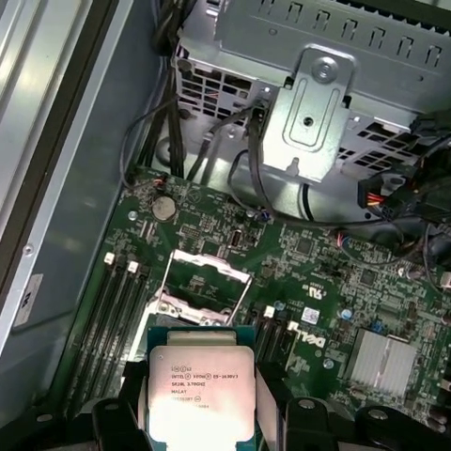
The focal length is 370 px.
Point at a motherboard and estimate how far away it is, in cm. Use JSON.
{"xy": [361, 335], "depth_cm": 29.8}
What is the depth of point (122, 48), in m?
0.199
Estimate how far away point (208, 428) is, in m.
0.143
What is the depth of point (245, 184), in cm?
33.3
